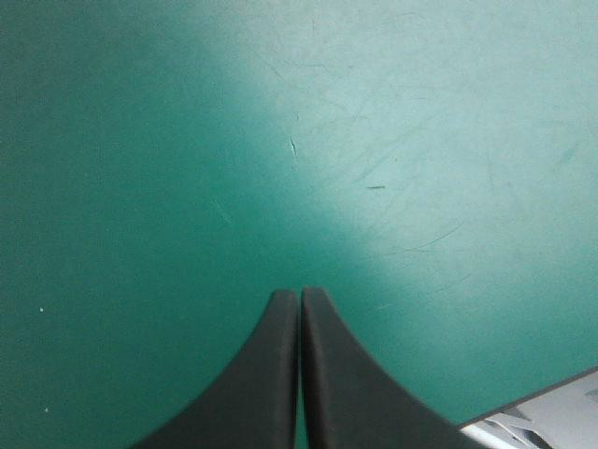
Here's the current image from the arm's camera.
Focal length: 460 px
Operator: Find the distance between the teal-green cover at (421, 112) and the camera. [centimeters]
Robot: 24.8 centimeters
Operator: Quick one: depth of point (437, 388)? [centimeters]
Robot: 24.1 centimeters
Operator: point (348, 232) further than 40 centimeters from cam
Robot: nope
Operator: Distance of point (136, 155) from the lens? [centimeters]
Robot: 26.6 centimeters
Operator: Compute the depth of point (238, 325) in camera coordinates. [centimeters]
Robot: 25.5 centimeters
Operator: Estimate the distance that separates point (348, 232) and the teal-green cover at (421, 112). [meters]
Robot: 0.075 meters
